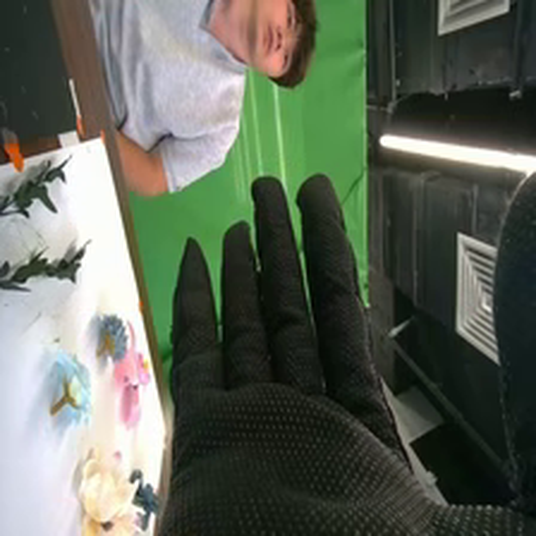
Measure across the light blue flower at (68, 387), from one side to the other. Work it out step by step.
Physical size ≈ 2.4 cm
Edge pixels: (56, 387), (89, 387)
Apparent size = 89 - 56 = 33 px
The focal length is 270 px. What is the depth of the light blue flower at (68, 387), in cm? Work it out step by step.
Depth = focal length × physical size / apparent size = 270 × 2.4 / 33 = 19.6 cm
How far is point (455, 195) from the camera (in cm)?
187.2
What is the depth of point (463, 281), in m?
1.924
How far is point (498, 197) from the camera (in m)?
1.643
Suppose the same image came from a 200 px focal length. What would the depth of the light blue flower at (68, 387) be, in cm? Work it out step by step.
Depth = focal length × physical size / apparent size = 200 × 2.4 / 33 = 14.5 cm
